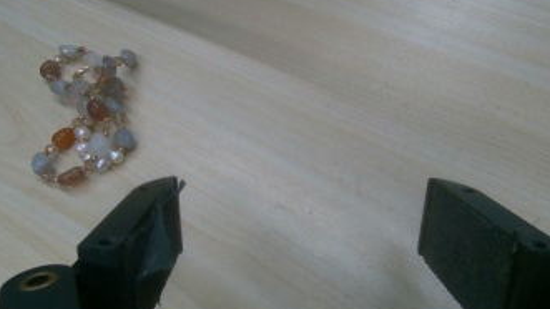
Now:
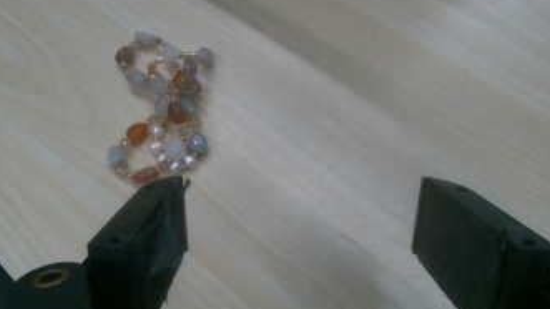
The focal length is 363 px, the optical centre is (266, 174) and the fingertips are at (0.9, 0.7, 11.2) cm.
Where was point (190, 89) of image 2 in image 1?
[112, 87]
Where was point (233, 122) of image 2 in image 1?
[160, 114]
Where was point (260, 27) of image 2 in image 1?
[182, 27]
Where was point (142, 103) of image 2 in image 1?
[69, 111]
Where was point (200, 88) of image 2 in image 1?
[123, 87]
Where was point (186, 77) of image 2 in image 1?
[106, 76]
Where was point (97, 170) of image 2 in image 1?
[25, 181]
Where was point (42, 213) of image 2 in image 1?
out of view
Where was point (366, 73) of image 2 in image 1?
[288, 53]
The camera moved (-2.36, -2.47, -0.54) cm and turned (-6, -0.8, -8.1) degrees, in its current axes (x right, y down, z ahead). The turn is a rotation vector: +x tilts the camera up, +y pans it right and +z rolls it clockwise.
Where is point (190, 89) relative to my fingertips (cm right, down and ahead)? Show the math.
In image 1: (112, 87)
Lens distortion: small
Corrected for the turn = (112, 87) rotated by (6, 0.8, 8.1) degrees = (130, 25)
Disparity in y = 25 − 89 = -64 px
Pixels from centre = 25 − 174 = -149 px
Depth = (focal length × move down − pixels from centre × move ahead) / disparity = (363 × (-2.47) − (-149) × (-0.54)) / (-64) = (-896.61 − 80.46) / (-64) = -977.07 / (-64) = 15.3 cm
Right of the camera = (x − centre x) × depth / focal length = (190 − 266) × 15.3 / 363 = -3.2 cm
Down from the camera = (y − centre y) × depth / focal length = (89 − 174) × 15.3 / 363 = -3.6 cm
From the fingertips = (right, down, depth) − fingertips = (-3.2, -3.6, 15.3) − (0.9, 0.7, 11.2) = (-4.1, -4.3, 4.1) cm
Between the fingers? no
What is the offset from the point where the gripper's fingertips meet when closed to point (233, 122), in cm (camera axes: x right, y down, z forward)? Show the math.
In image 1: (160, 114)
Lens distortion: small
Corrected for the turn = (160, 114) rotated by (6, 0.8, 8.1) degrees = (175, 60)
Disparity in y = 60 − 122 = -62 px
Pixels from centre = 60 − 174 = -114 px
Depth = (focal length × move down − pixels from centre × move ahead) / disparity = (363 × (-2.47) − (-114) × (-0.54)) / (-62) = (-896.61 − 61.56) / (-62) = -958.17 / (-62) = 15.5 cm
Right of the camera = (x − centre x) × depth / focal length = (233 − 266) × 15.5 / 363 = -1.4 cm
Down from the camera = (y − centre y) × depth / focal length = (122 − 174) × 15.5 / 363 = -2.2 cm
From the fingertips = (right, down, depth) − fingertips = (-1.4, -2.2, 15.5) − (0.9, 0.7, 11.2) = (-2.3, -2.9, 4.3) cm
Between the fingers? no
